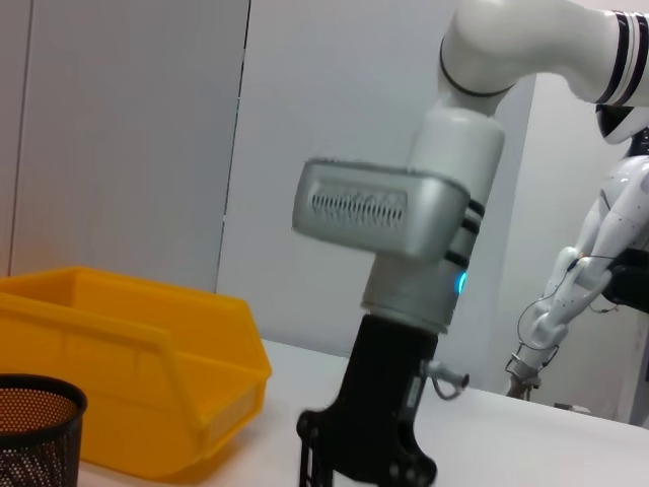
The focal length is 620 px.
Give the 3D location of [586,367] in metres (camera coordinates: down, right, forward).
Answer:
(0.472, 1.042, 2.421)

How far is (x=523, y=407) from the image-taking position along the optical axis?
0.736m

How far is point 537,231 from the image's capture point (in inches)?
95.89

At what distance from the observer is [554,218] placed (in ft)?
7.943

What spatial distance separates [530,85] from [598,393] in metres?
1.965

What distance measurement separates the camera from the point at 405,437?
0.380m

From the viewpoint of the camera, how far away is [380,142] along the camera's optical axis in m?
0.847

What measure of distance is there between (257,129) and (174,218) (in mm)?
197

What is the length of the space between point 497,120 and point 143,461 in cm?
59.1

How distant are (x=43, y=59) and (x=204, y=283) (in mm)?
426

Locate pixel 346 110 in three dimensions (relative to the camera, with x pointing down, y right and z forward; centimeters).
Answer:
(-18.9, 3.9, 85.7)

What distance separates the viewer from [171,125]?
2.438 ft

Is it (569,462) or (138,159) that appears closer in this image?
(569,462)

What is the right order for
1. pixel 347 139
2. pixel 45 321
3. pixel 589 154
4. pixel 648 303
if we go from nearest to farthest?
1. pixel 45 321
2. pixel 347 139
3. pixel 648 303
4. pixel 589 154

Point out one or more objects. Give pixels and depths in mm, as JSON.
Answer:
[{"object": "pen holder", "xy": [35, 431], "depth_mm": 303}]

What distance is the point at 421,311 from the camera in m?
0.372

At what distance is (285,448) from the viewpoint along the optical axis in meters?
0.547

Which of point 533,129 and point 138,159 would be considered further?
point 533,129
